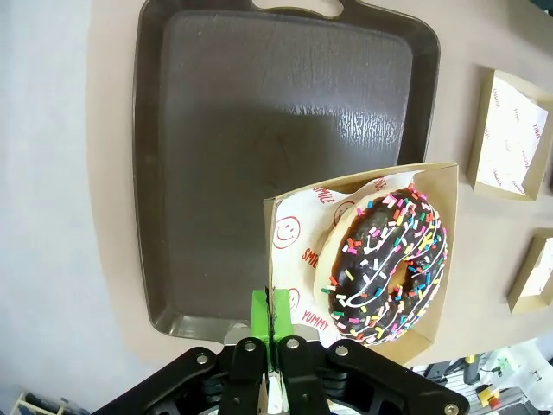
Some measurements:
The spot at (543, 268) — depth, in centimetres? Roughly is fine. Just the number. 40
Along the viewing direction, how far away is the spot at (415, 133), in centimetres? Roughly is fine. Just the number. 29
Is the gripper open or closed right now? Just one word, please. Closed
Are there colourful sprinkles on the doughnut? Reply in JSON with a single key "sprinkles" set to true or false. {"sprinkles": true}
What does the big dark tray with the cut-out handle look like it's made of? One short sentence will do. It looks like it's made of brown plastic.
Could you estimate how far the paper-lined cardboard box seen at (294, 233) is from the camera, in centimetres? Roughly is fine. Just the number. 15
